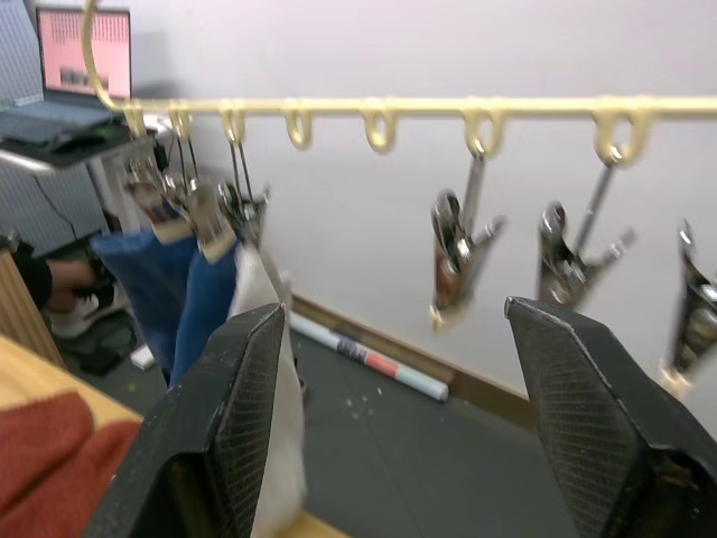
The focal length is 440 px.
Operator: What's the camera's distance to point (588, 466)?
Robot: roughly 6.9 centimetres
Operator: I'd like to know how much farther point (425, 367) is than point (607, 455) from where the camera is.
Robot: roughly 116.8 centimetres
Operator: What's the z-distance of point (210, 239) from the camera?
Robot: roughly 21.2 centimetres
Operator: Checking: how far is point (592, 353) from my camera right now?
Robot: roughly 7.2 centimetres
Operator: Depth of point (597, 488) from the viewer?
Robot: roughly 6.7 centimetres
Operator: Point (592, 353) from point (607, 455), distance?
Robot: roughly 1.6 centimetres
